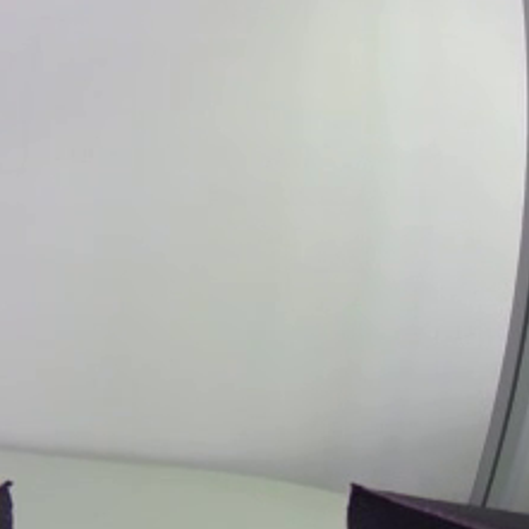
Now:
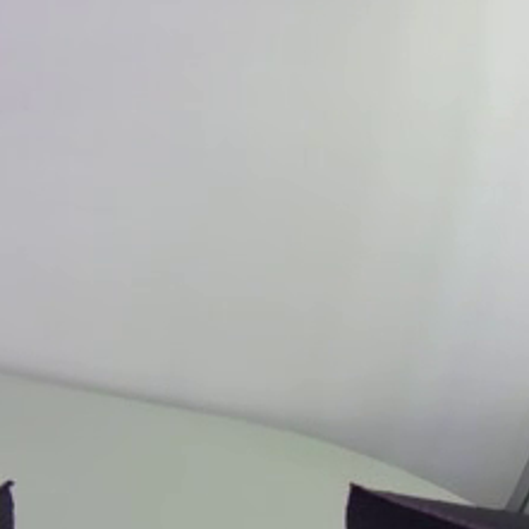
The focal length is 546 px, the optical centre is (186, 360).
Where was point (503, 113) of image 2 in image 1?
[409, 140]
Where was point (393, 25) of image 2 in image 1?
[295, 70]
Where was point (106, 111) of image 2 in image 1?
[30, 179]
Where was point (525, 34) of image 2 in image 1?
[424, 62]
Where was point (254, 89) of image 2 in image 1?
[168, 146]
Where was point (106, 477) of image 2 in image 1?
[56, 526]
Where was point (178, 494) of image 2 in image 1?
out of view
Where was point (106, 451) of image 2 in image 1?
[55, 503]
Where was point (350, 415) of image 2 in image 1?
[294, 450]
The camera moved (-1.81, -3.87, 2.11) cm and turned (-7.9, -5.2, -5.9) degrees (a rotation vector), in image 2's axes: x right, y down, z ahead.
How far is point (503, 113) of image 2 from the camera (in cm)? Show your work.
Match in image 1: (409, 140)
Lens distortion: too large to triangulate
Depth by eye ≈ 69.4 cm
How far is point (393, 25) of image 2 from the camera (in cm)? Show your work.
Match in image 1: (295, 70)
Lens distortion: too large to triangulate
Depth by eye ≈ 65.4 cm
